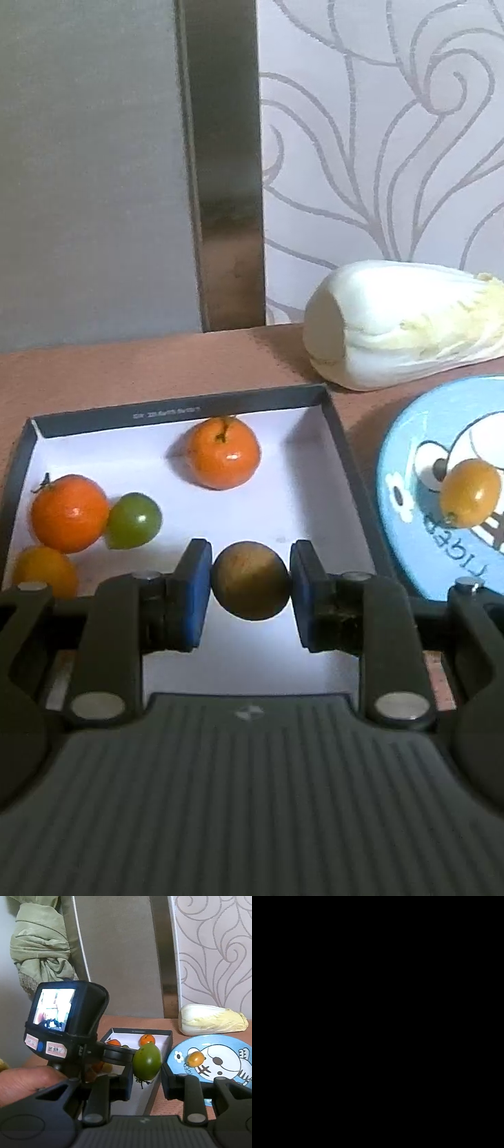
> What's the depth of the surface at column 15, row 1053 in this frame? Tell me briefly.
I'd say 61.1 cm.
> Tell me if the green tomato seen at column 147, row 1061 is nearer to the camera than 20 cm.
Yes.
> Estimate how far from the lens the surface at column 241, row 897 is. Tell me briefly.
It's about 35.0 cm away.
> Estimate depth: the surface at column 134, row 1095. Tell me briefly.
31.8 cm or so.
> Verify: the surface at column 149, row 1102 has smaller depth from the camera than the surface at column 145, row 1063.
No.
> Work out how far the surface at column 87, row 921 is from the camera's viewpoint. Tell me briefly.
Estimated at 53.8 cm.
